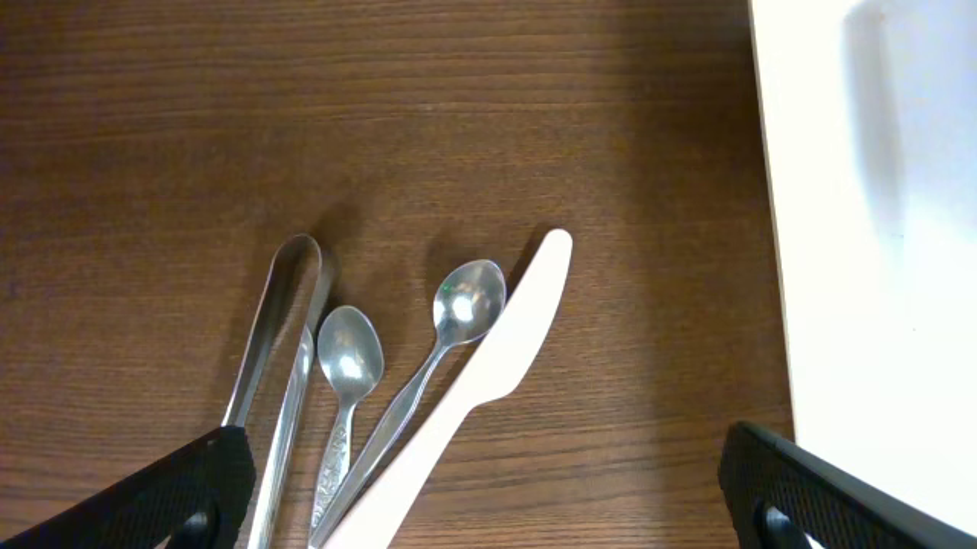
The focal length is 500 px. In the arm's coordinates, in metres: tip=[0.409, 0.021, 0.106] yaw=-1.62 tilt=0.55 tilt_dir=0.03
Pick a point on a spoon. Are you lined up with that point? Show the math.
Spoon: pixel (469, 299)
Going straight down, the gripper lands at: (499, 382)
Offset right in the image ~ -0.012 m
Offset up in the image ~ 0.034 m
Image right, in the arm's axes = (cos(yaw), sin(yaw)) = (cos(-1.62), sin(-1.62)) = (-0.049, -0.999)
Image up, in the arm's axes = (-sin(yaw), cos(yaw)) = (0.999, -0.049)
Move = offset right * image right + offset up * image up = -0.012 * (-0.049, -0.999) + 0.034 * (0.999, -0.049) = (0.035, 0.010) m
Goal = tip + move = (0.409, 0.021) + (0.035, 0.010) = (0.444, 0.031) m
Distance to move = sqrt(0.035**2 + 0.010**2) = 0.036 m
Lined up (within 0.02 m)? 0.036 >= 0.02, so no
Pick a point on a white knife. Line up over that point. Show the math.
White knife: pixel (493, 372)
Going straight down, the gripper lands at: (499, 382)
Offset right in the image ~ -0.002 m
Offset up in the image ~ 0.004 m
Image right, in the arm's axes = (cos(yaw), sin(yaw)) = (cos(-1.62), sin(-1.62)) = (-0.049, -0.999)
Image up, in the arm's axes = (-sin(yaw), cos(yaw)) = (0.999, -0.049)
Move = offset right * image right + offset up * image up = -0.002 * (-0.049, -0.999) + 0.004 * (0.999, -0.049) = (0.004, 0.002) m
Goal = tip + move = (0.409, 0.021) + (0.004, 0.002) = (0.413, 0.023) m
Distance to move = sqrt(0.004**2 + 0.002**2) = 0.004 m
Lined up before the move (within 0.02 m)? 0.004 < 0.02, so yes
